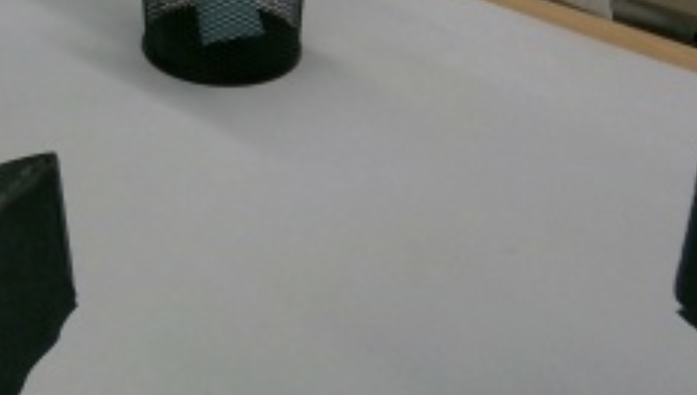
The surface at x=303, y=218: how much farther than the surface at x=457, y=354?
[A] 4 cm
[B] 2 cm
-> A
